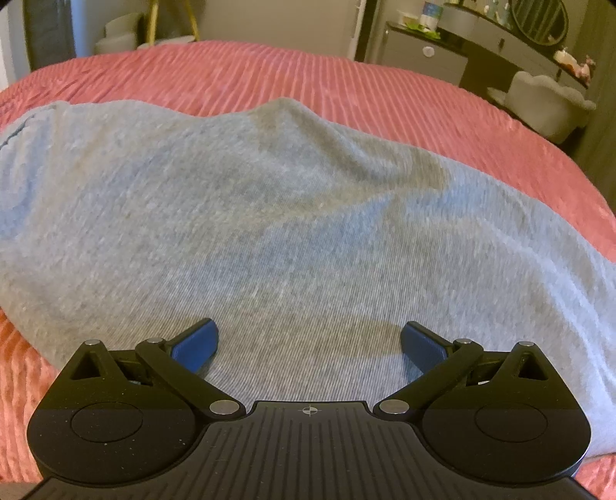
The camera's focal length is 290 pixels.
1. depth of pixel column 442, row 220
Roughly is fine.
178 millimetres
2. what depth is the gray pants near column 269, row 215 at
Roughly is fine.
171 millimetres
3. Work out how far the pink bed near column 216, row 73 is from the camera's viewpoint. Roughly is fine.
341 millimetres
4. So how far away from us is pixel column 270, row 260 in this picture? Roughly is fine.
153 millimetres
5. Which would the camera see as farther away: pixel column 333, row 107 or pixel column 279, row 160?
pixel column 333, row 107
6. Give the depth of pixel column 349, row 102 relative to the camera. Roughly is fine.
328 millimetres
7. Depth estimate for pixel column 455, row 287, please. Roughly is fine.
158 millimetres
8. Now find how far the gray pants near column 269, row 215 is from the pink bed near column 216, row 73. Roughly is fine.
310 millimetres
